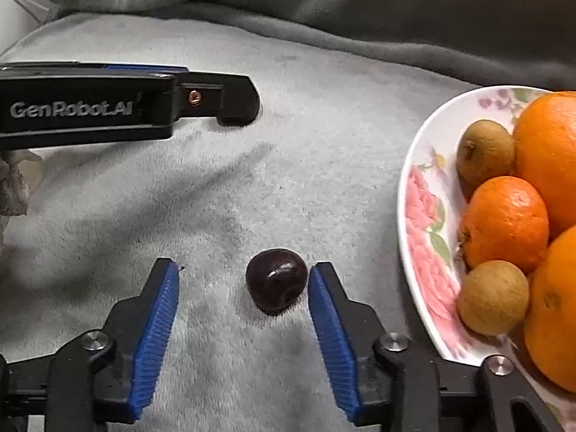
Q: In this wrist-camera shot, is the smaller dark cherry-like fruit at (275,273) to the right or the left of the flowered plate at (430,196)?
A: left
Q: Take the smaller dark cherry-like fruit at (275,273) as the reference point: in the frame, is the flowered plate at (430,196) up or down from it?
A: up
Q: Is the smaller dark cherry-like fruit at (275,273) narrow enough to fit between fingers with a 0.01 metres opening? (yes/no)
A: no
